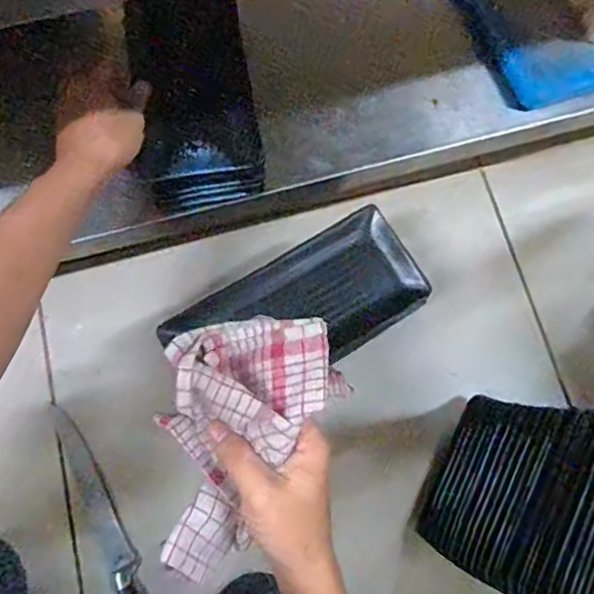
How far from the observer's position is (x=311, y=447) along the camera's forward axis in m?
0.40

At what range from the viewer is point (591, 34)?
605 millimetres

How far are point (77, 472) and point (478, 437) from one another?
0.46m

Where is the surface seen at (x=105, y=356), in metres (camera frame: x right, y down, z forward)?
(-0.239, 0.073, 0.708)

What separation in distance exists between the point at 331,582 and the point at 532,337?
1.422ft

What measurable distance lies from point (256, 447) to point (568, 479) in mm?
264

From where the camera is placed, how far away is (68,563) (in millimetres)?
644

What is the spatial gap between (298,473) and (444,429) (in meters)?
0.33

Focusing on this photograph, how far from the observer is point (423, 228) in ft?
2.30

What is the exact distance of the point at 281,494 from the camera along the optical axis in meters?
0.38

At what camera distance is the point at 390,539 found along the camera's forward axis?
65.7 cm

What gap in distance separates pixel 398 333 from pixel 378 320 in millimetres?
136

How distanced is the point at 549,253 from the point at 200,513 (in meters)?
0.55

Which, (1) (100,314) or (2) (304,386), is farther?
(1) (100,314)

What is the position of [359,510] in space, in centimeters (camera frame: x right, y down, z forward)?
(7.3, 24.9, 67.2)

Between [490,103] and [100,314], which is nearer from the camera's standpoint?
[490,103]

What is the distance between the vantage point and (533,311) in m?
0.70

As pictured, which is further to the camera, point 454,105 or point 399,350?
point 399,350

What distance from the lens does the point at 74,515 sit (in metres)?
0.66

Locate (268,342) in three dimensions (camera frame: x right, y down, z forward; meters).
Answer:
(-0.020, 0.031, 0.396)

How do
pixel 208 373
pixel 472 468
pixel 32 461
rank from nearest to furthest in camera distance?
pixel 208 373 → pixel 472 468 → pixel 32 461

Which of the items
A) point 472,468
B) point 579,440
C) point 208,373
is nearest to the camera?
point 208,373

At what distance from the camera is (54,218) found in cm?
42.5
